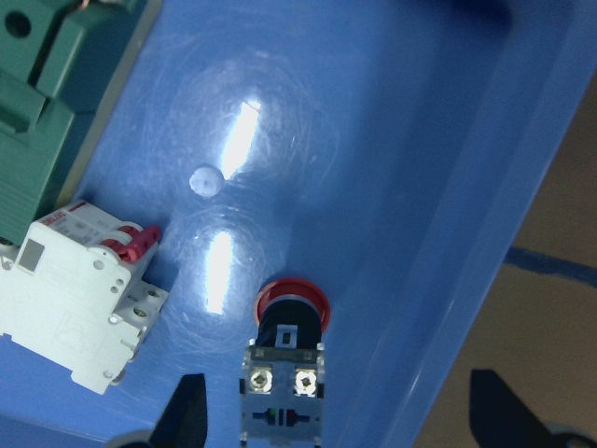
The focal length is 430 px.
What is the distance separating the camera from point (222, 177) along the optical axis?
0.643ft

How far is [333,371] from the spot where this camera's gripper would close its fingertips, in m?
0.071

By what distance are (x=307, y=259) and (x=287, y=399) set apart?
88 millimetres

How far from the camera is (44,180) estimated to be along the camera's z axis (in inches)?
6.45

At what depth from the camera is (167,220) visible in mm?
203

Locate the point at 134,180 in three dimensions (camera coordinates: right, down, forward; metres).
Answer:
(-0.077, -0.020, 0.197)

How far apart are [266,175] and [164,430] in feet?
0.374

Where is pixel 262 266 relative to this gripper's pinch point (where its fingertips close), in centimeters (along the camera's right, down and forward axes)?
(-3.1, -3.8, 4.9)

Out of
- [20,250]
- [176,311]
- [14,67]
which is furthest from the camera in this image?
[176,311]

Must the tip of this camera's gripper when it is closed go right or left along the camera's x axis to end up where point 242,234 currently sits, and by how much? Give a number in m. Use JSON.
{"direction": "left", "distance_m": 0.040}

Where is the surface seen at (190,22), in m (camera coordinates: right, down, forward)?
(-0.046, -0.082, 0.175)

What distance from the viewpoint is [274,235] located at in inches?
8.05

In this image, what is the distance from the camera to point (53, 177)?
16.7 cm

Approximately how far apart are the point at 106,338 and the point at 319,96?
0.442ft

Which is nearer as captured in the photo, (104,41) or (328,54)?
(104,41)

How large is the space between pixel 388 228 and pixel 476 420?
3.49 inches

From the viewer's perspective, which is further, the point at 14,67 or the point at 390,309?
the point at 390,309

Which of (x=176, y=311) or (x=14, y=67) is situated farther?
(x=176, y=311)

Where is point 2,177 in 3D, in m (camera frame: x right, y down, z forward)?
(-0.116, -0.018, 0.166)

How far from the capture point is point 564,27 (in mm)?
172

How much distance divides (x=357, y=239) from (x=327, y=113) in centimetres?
6.0

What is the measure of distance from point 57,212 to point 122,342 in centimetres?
6.1

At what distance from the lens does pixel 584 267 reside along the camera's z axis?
0.209 m

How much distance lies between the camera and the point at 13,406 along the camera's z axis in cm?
24.0

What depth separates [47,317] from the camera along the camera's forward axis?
181mm

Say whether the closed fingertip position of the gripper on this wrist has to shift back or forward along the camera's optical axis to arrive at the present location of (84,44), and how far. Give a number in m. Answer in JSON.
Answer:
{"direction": "back", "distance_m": 0.021}

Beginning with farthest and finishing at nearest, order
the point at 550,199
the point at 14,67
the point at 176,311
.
the point at 176,311, the point at 550,199, the point at 14,67
